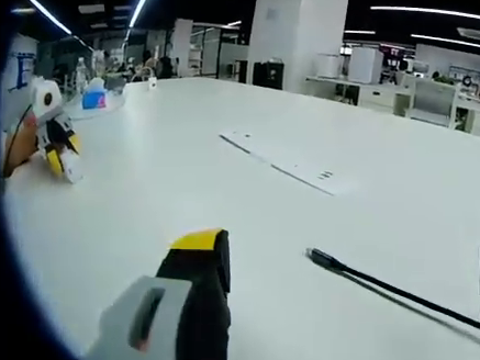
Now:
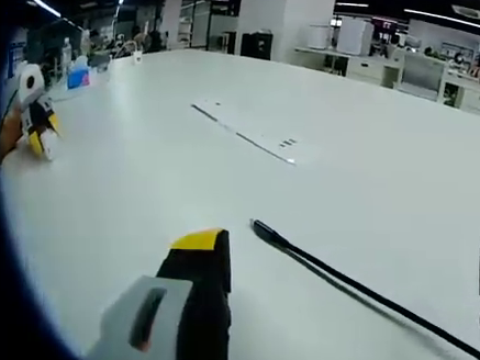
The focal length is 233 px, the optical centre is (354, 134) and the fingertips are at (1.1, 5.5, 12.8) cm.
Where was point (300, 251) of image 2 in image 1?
[358, 273]
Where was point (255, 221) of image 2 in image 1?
[312, 250]
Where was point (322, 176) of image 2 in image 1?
[361, 205]
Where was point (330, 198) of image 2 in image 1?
[372, 225]
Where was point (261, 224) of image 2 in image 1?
[320, 252]
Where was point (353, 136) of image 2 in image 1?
[381, 167]
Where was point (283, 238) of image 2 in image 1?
[341, 263]
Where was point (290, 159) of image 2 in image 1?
[329, 191]
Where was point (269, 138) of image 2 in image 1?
[306, 170]
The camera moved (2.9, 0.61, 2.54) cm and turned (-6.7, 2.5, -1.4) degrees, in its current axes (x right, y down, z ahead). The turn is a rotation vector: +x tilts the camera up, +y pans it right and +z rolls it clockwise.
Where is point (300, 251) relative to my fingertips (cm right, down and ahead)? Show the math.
In image 1: (358, 273)
Lens distortion: too large to triangulate
Depth ≈ 14.0 cm
Right of the camera ≈ -3.7 cm
Down from the camera ≈ 7.9 cm
Offset = (right, down, depth) - fingertips = (-3.7, 7.9, 14.0) - (1.1, 5.5, 12.8) = (-4.8, 2.4, 1.2) cm
Is that point where the fingertips would close? no
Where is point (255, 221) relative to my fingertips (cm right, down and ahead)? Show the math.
In image 1: (312, 250)
Lens distortion: too large to triangulate
Depth ≈ 15.3 cm
Right of the camera ≈ -7.4 cm
Down from the camera ≈ 6.4 cm
Offset = (right, down, depth) - fingertips = (-7.4, 6.4, 15.3) - (1.1, 5.5, 12.8) = (-8.5, 0.9, 2.5) cm
Is that point where the fingertips would close? no
